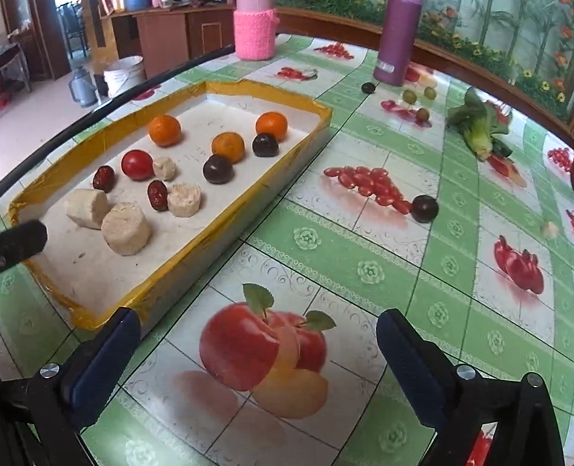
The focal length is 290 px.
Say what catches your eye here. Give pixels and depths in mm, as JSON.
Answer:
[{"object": "leafy vegetable", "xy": [477, 125], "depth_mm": 337}]

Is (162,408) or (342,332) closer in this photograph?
(162,408)

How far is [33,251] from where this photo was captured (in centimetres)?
10.1

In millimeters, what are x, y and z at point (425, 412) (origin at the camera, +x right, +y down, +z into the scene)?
(44, 54, 67)

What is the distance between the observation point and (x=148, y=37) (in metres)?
1.23

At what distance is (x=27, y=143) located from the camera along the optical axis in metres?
1.45

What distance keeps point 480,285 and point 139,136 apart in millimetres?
387

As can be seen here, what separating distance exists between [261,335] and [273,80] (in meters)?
0.39

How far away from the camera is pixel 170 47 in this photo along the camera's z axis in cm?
125.3

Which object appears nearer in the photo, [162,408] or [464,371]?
[464,371]

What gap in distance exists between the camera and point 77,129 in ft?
0.98

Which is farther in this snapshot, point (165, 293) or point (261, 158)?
point (261, 158)

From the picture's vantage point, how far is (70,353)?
0.14m

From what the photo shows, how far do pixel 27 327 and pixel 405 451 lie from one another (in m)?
0.29

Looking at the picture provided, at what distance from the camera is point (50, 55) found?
2024 mm

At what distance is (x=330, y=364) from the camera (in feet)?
0.55

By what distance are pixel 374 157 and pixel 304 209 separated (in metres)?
0.12

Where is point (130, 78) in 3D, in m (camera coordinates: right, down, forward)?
(-0.991, -1.009, 1.458)
